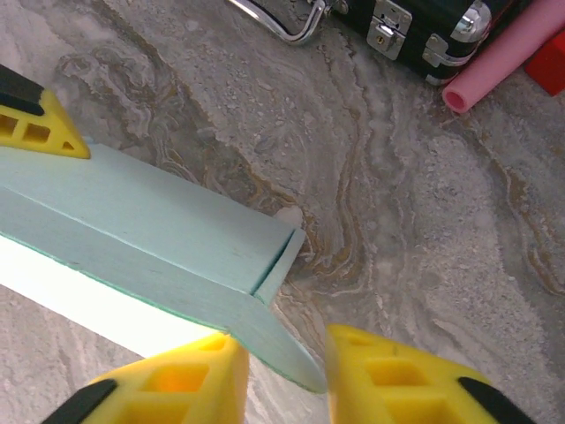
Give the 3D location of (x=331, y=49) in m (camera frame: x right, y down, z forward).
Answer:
(0.037, -0.125, 0.264)

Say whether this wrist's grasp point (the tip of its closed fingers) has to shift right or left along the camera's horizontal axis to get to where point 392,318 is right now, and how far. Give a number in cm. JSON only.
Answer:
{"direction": "right", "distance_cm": 6.6}

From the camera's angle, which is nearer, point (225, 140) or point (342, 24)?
point (225, 140)

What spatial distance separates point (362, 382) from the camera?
0.062m

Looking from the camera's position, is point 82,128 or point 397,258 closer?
point 397,258

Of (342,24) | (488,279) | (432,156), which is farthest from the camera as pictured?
(342,24)

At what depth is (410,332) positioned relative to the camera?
0.688 ft

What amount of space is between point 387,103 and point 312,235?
0.112m

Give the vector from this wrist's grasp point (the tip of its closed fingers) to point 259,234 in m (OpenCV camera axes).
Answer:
(-0.014, -0.024, 0.092)

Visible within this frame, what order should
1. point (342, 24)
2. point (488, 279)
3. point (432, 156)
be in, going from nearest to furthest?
point (488, 279) < point (432, 156) < point (342, 24)

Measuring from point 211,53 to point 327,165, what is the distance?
13.0cm

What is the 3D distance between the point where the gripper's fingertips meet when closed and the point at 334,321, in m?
0.128

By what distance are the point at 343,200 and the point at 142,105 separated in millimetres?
166

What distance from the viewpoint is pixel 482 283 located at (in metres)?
0.215

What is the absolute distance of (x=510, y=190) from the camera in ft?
0.754

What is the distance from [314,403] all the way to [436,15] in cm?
23.8

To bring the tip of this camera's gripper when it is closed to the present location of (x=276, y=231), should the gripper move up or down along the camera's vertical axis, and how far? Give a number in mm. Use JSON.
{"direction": "up", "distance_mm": 24}

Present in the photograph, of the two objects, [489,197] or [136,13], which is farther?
[136,13]

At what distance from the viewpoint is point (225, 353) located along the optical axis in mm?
74

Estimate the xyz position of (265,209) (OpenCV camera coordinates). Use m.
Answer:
(-0.012, -0.002, 0.234)

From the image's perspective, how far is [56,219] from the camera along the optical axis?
11.0cm

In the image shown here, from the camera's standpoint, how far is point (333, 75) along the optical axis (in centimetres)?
25.9

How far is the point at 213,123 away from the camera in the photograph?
0.253 meters

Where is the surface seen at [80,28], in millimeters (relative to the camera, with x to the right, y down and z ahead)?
(-167, -151, 280)

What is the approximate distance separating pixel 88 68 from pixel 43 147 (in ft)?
0.442

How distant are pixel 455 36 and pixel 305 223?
0.143 m

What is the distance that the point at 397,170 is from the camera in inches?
9.33
